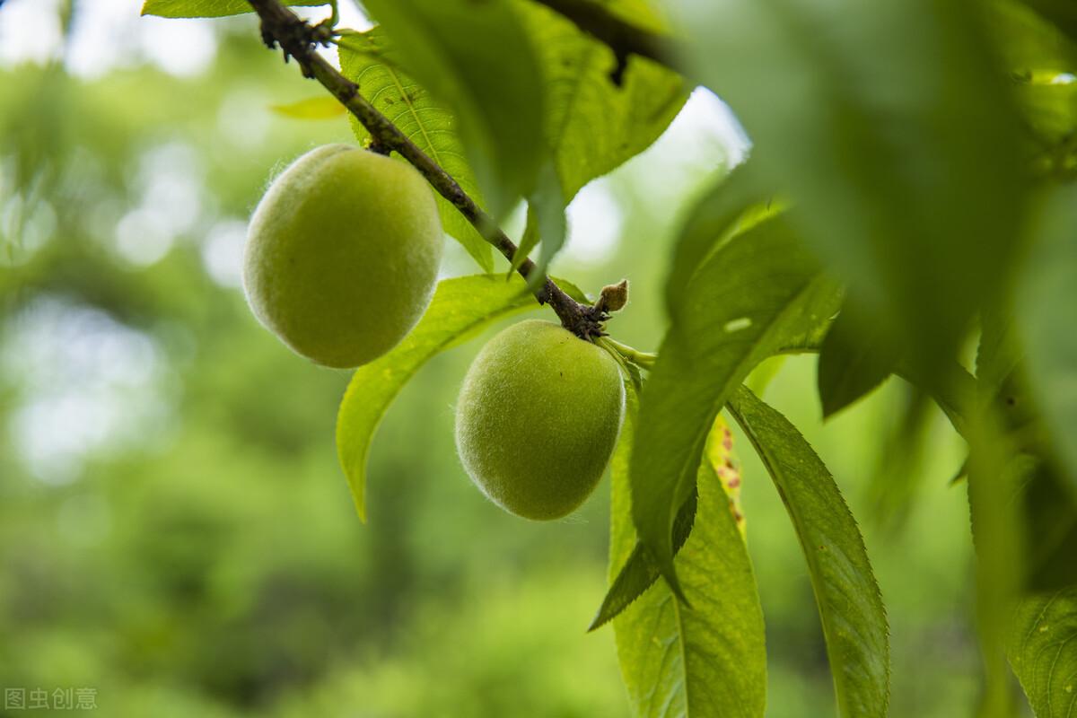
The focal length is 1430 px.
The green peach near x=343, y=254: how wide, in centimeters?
around 3.7 centimeters

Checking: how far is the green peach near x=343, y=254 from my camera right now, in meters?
around 0.276 meters

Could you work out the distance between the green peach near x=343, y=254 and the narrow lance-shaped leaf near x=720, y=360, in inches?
around 3.0 inches

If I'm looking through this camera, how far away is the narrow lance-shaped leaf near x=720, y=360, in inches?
around 10.1 inches

